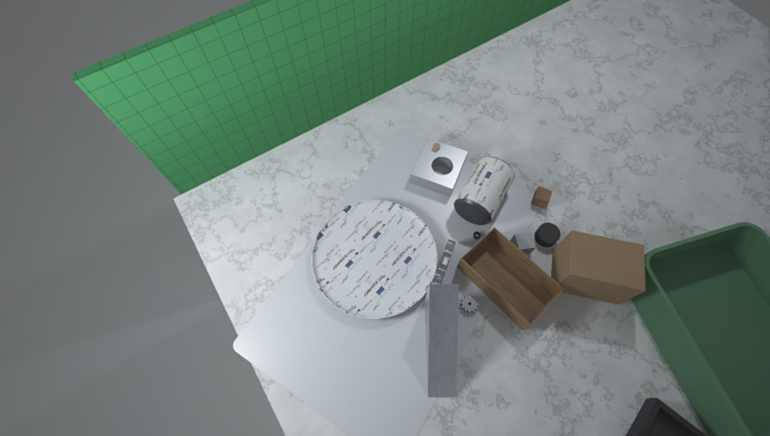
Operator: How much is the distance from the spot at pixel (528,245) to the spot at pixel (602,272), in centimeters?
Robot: 12
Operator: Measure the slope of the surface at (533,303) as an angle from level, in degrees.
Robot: 0
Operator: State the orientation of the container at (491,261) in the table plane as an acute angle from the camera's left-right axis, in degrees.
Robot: 48
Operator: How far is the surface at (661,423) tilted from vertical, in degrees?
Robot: 90
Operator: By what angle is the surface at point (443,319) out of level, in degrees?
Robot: 33
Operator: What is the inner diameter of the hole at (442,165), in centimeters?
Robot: 4
